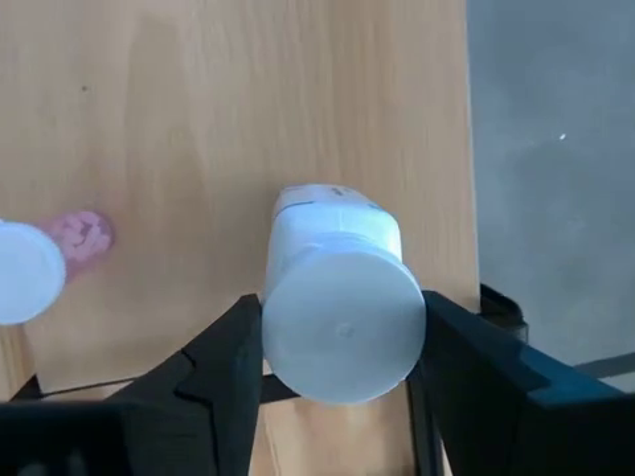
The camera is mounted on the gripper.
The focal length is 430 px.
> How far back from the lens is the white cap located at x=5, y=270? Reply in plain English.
It's roughly 4.2 inches from the lens.
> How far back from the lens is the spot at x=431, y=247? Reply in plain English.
It's 7.5 inches away.
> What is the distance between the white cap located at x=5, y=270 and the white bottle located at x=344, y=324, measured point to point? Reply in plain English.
roughly 3.4 inches
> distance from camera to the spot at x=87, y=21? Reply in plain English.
Maybe 6.0 inches.
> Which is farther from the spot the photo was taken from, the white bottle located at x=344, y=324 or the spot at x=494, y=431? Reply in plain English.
Probably the white bottle located at x=344, y=324.
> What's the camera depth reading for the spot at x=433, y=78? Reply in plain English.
7.0 inches or so.
